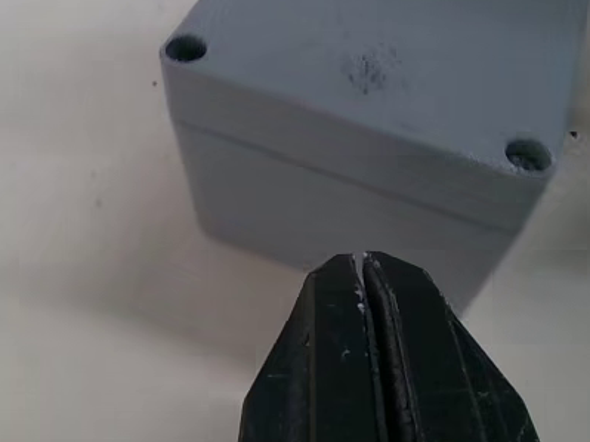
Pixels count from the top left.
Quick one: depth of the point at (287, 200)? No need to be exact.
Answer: 5 inches
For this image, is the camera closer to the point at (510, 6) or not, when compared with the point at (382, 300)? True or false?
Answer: false
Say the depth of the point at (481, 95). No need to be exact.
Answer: 4 inches
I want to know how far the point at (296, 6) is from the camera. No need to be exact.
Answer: 4 inches
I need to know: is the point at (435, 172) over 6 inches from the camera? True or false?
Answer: false
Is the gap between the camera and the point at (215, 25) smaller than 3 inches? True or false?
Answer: false
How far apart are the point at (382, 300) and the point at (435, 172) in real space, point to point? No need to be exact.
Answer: 1 inch
